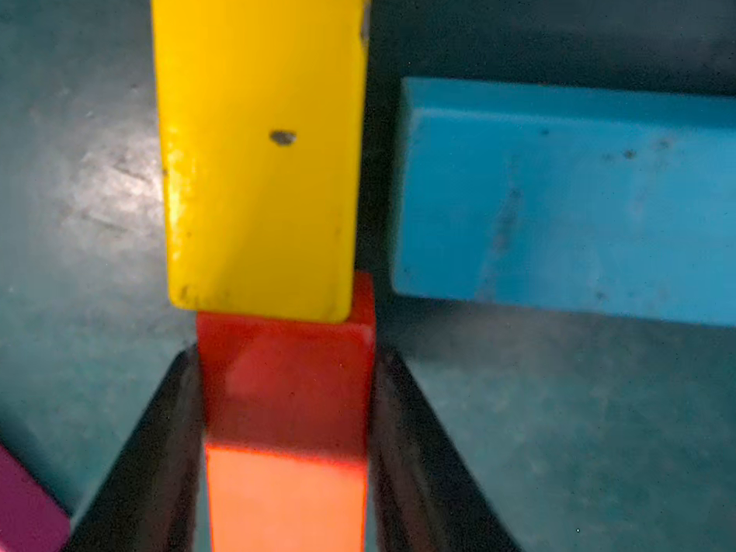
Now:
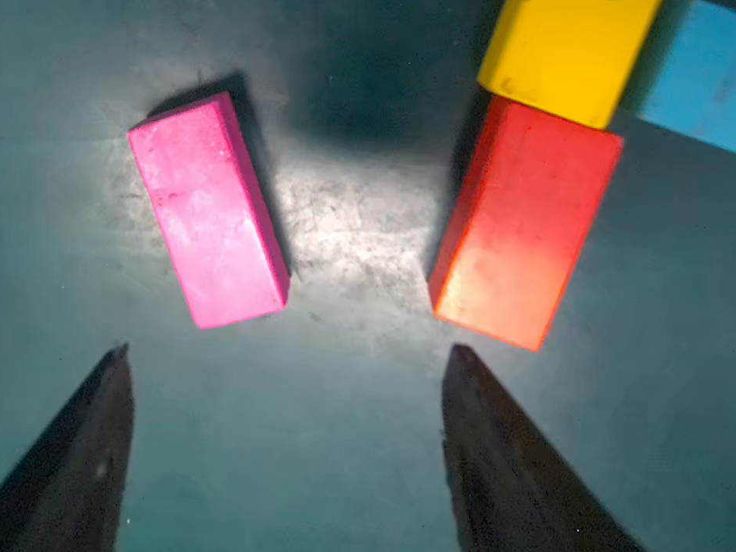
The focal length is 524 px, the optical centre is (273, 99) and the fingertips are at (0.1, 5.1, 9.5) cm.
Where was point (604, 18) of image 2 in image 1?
[284, 174]
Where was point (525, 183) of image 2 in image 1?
[261, 412]
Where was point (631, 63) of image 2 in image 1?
[353, 223]
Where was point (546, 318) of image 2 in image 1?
out of view
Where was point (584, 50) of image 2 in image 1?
[274, 224]
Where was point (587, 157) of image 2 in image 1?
[329, 363]
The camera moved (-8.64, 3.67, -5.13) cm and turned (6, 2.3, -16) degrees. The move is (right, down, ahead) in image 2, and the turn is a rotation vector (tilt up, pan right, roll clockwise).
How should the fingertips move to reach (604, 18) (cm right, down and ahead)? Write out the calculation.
Match in image 1: (284, 174)
Lens distortion: small
With the camera's turn undone = (284, 174) rotated by (-6, -2.3, 16) degrees = (234, 228)
Shift in x = 234 - 604 = -370 px
Pixels from centre = 234 - 273 = -39 px
Depth = (focal length * move right - pixels from centre * move ahead) / shift = (524 * (-8.64) - (-39) * (-5.13)) / (-370) = (-4527.36 - 200.07) / (-370) = -4727.43 / (-370) = 12.8 cm
Right of the camera ~ 8.1 cm
Down from the camera ~ -1.8 cm
Offset = (right, down, depth) - fingertips = (8.1, -1.8, 12.8) - (0.1, 5.1, 9.5) = (8.0, -6.9, 3.3) cm
Is that point where the fingertips would close? no
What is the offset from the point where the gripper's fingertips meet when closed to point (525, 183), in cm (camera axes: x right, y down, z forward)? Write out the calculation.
Match in image 1: (261, 412)
Lens distortion: small
With the camera's turn undone = (261, 412) rotated by (-6, -2.3, 16) degrees = (138, 473)
Shift in x = 138 - 525 = -387 px
Pixels from centre = 138 - 273 = -135 px
Depth = (focal length * move right - pixels from centre * move ahead) / shift = (524 * (-8.64) - (-135) * (-5.13)) / (-387) = (-4527.36 - 692.55) / (-387) = -5219.91 / (-387) = 13.5 cm
Right of the camera ~ 6.5 cm
Down from the camera ~ 2.0 cm
Offset = (right, down, depth) - fingertips = (6.5, 2.0, 13.5) - (0.1, 5.1, 9.5) = (6.4, -3.1, 4.0) cm
Is that point where the fingertips would close? no
